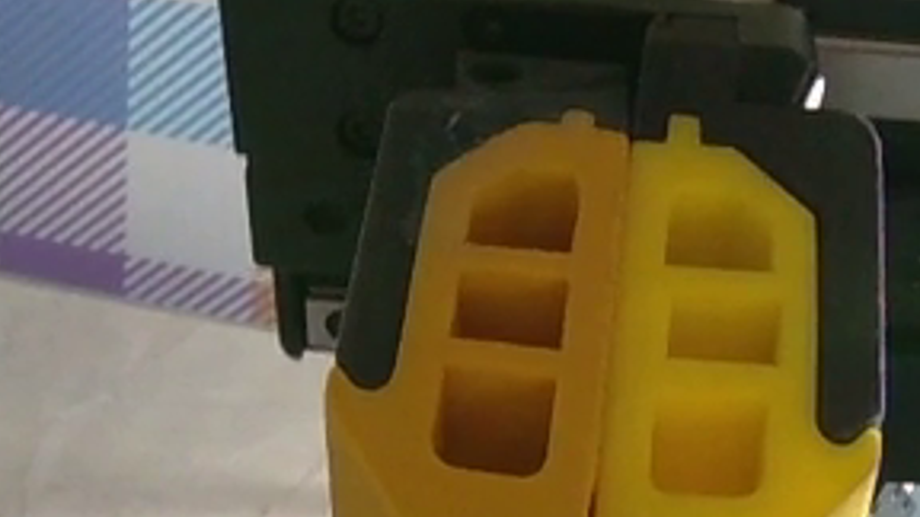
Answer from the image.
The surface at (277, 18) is 340 mm above the table.
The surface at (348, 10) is 342 mm above the table.
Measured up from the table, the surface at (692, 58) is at 346 mm.
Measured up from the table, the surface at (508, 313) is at 327 mm.
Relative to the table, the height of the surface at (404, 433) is 321 mm.
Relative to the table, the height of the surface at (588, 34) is 344 mm.
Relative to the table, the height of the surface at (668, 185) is 338 mm.
